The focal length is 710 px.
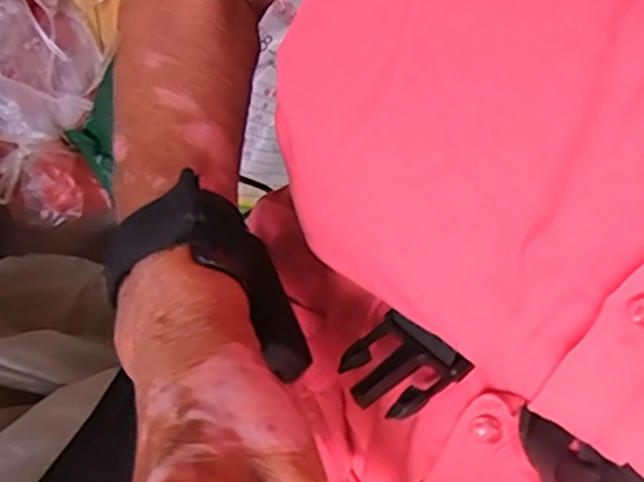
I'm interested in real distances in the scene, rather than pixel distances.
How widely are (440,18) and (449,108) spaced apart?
29 millimetres

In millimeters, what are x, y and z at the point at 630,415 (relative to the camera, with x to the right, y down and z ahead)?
(83, 47, 201)

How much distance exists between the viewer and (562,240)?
208mm

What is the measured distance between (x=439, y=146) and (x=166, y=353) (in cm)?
11.4

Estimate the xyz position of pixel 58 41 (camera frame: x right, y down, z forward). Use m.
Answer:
(-0.367, -0.278, 0.957)

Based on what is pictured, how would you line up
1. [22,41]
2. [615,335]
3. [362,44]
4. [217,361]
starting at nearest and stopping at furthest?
1. [615,335]
2. [217,361]
3. [362,44]
4. [22,41]

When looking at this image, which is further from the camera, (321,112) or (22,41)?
(22,41)

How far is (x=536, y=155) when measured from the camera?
0.21m

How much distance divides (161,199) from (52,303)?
0.60 m

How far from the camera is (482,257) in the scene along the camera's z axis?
0.23 m

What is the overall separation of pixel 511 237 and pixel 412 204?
3.7 cm

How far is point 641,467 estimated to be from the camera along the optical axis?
0.676ft

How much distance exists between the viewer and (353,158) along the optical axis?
0.26 m

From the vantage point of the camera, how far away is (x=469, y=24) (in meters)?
0.23

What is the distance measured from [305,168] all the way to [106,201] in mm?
752

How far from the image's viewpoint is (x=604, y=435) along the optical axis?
206 mm

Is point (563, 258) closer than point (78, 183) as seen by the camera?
Yes

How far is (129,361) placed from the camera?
26.1 centimetres

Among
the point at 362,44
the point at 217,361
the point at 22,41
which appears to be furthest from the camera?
the point at 22,41

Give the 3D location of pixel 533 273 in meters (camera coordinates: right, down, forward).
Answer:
(0.061, 0.010, 0.214)

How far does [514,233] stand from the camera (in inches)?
8.57

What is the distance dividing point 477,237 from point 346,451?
5.75 inches

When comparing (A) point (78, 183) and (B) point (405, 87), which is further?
(A) point (78, 183)
